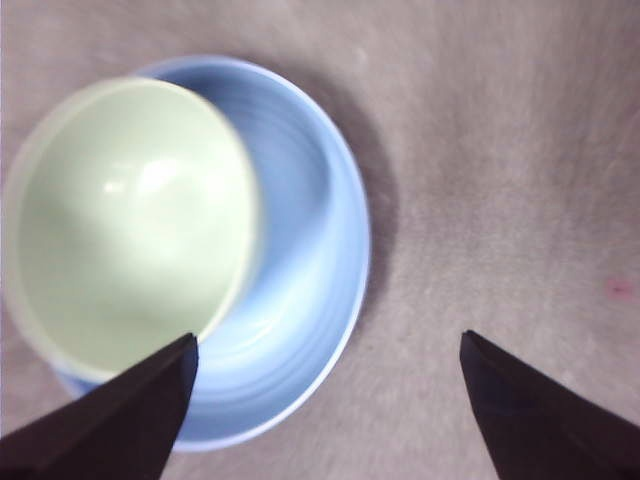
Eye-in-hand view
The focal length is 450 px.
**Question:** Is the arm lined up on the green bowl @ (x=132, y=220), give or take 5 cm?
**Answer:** no

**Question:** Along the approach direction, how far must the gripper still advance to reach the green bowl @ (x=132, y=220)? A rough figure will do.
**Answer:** Something like 15 cm.

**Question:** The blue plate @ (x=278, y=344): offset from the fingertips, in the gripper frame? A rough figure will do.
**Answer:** The gripper should go 3 cm to the left, 7 cm down and 10 cm forward.

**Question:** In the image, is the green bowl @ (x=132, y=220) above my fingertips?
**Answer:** Yes.

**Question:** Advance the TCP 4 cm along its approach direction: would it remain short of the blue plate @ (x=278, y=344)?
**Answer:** yes

